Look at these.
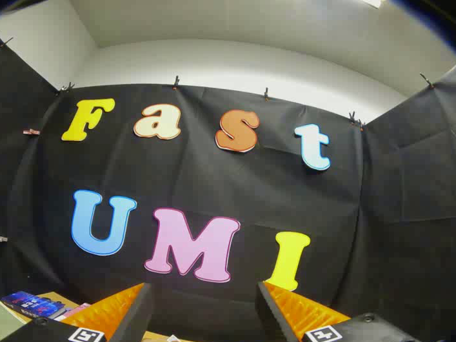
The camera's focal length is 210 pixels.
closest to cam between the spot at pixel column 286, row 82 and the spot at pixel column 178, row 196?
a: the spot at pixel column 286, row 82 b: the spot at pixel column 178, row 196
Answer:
b
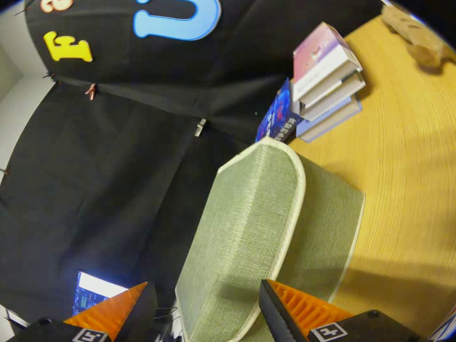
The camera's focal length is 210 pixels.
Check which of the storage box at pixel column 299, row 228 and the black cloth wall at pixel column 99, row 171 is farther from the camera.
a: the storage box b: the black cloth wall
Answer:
b
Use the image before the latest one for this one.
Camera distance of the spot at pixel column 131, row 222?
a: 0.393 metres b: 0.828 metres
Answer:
b
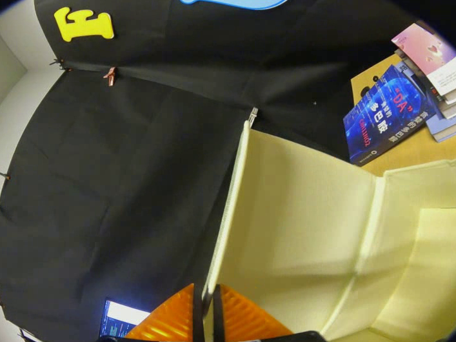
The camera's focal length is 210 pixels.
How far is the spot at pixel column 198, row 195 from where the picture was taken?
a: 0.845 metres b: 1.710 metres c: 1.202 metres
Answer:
a
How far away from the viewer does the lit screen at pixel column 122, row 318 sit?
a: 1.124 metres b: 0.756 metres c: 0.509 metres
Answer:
c
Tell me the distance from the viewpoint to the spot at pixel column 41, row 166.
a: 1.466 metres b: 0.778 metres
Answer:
b
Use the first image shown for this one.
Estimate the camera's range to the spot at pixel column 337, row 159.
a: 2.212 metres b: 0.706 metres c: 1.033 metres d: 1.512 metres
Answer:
c
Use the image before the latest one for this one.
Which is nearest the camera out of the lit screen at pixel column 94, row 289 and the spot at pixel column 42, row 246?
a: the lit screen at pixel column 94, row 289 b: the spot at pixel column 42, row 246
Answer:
a
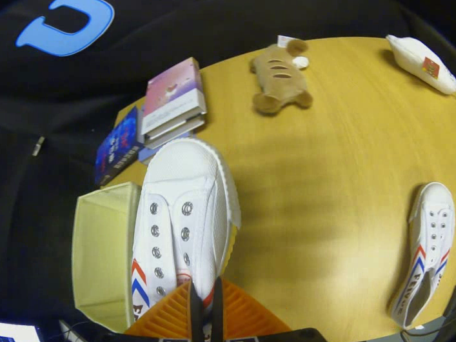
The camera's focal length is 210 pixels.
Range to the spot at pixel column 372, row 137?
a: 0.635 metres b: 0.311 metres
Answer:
b
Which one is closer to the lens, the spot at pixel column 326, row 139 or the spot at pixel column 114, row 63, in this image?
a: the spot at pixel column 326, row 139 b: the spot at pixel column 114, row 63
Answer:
a
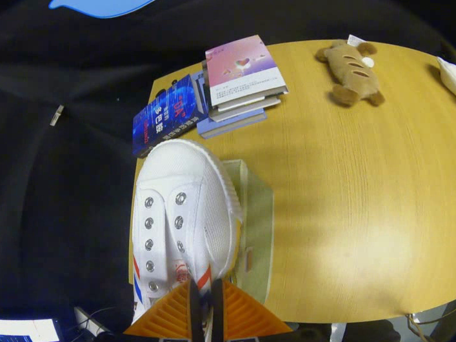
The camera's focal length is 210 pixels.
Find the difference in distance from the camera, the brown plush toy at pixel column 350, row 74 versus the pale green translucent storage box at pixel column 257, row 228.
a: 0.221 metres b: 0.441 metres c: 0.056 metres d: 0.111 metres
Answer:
c
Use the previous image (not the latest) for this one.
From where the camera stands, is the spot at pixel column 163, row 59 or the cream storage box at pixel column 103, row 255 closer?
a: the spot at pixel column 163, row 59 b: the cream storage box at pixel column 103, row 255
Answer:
b
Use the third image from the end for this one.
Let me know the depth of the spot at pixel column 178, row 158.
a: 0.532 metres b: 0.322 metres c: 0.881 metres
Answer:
c
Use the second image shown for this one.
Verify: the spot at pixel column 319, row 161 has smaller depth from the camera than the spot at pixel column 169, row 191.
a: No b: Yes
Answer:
b
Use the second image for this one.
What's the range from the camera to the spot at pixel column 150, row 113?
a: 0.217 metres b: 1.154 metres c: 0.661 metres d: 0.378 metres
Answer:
b
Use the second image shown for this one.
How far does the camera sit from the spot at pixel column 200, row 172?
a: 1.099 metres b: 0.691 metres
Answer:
a
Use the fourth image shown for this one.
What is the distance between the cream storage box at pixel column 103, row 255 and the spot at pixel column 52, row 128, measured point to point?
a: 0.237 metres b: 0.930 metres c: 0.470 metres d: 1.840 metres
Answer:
b
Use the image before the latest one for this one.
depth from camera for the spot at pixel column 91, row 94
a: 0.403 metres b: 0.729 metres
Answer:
b
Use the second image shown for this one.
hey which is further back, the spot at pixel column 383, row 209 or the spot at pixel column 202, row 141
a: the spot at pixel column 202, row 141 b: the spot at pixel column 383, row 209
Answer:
a
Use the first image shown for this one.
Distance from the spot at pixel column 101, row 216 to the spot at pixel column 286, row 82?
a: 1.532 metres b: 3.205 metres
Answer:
a
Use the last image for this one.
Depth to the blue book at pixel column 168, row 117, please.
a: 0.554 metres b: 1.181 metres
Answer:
a
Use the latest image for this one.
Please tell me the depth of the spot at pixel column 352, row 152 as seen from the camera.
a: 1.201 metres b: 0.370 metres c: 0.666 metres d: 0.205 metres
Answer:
b
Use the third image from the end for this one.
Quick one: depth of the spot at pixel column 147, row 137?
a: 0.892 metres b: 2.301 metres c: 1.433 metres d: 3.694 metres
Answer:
a
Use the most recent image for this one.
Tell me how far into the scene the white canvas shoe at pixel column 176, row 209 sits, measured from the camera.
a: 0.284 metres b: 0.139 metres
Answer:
b
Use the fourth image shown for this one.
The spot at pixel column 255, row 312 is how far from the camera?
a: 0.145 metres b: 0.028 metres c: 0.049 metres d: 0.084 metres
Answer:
d
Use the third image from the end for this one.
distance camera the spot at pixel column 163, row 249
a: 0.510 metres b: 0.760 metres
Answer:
b
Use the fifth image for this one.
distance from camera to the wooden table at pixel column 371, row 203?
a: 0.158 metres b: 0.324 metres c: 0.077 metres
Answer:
b
